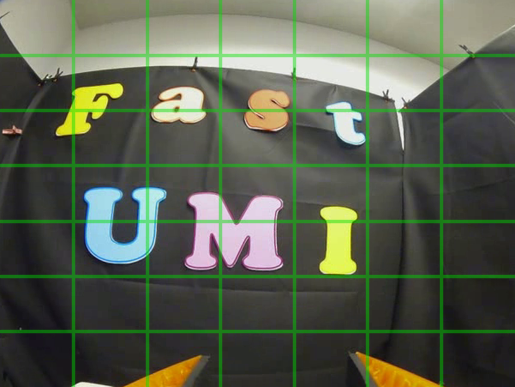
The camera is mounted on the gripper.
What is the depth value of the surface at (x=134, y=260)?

Looks like 930 millimeters.

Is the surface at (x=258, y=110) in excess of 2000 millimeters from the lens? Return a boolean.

false

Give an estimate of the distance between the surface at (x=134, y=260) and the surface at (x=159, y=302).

Roughly 197 millimeters.

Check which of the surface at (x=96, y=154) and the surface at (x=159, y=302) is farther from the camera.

The surface at (x=96, y=154) is further.

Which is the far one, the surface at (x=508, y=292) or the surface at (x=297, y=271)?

The surface at (x=297, y=271), by depth.

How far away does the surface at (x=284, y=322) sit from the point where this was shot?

Around 919 millimeters.

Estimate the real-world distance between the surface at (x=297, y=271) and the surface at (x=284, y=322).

About 225 millimeters.

